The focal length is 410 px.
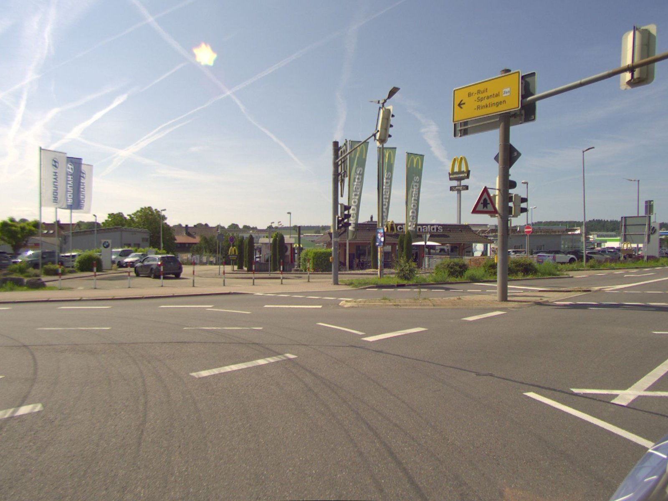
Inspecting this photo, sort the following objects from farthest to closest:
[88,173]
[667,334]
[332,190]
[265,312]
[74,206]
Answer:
[88,173] > [74,206] > [332,190] > [265,312] > [667,334]

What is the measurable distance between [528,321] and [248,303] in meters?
7.57

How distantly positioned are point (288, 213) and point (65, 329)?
49304 millimetres

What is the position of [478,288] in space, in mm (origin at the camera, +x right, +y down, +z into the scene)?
(5503, 1393, 15892)

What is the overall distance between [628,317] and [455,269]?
37.7 ft

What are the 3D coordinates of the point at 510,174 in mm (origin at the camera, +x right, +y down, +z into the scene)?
(4887, -2020, 11480)

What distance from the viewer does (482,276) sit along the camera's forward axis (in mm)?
19836

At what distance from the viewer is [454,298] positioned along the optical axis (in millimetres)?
11989

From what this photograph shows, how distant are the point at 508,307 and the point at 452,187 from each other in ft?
163

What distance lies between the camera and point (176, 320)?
363 inches

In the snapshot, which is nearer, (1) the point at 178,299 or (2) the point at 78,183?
(1) the point at 178,299

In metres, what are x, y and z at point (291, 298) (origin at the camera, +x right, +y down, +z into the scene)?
(-1.40, 1.52, 13.68)

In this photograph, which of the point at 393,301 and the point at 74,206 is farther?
the point at 74,206

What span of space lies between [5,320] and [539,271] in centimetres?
2277

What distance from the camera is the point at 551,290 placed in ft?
47.5

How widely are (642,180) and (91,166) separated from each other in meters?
50.7

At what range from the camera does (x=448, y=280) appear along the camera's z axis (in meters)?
19.0

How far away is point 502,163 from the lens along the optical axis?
1145cm

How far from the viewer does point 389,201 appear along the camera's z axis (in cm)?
3068

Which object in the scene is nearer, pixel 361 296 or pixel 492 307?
pixel 492 307

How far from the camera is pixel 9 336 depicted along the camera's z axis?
7.70 meters

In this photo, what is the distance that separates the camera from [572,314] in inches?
374

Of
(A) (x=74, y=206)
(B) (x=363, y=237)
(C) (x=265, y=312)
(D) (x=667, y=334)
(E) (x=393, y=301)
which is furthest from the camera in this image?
(B) (x=363, y=237)
